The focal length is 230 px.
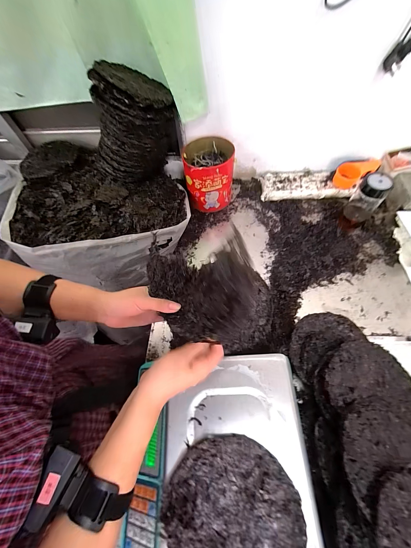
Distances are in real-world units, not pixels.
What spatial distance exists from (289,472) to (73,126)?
1158 millimetres

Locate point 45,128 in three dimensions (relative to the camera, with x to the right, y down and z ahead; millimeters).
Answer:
(-584, -529, 823)

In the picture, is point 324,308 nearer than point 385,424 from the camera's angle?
No

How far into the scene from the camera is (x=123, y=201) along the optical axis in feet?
2.242

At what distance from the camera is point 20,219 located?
0.659 metres

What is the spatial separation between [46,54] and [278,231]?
823mm

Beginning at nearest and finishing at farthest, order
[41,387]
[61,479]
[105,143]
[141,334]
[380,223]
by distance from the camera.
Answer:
[61,479]
[41,387]
[105,143]
[380,223]
[141,334]

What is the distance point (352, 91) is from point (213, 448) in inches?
37.13

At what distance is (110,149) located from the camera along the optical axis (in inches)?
26.77

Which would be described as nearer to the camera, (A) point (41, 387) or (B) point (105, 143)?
(A) point (41, 387)

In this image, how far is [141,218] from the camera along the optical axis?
2.217 ft

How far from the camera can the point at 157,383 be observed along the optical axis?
285 mm

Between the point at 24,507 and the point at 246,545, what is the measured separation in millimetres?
300

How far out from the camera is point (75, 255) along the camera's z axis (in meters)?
0.586

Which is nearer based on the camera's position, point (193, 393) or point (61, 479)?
point (61, 479)

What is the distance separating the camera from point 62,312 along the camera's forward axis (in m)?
0.338

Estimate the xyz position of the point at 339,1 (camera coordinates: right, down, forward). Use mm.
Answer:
(297, -605, 501)

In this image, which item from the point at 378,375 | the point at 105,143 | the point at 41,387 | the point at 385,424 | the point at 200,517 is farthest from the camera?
the point at 105,143

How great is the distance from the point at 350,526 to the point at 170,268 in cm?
51.9

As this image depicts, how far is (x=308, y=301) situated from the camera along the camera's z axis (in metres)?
0.665

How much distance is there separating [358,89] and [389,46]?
0.094m

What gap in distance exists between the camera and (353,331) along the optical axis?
593 mm

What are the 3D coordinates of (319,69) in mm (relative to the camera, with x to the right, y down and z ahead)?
(318, -568, 629)
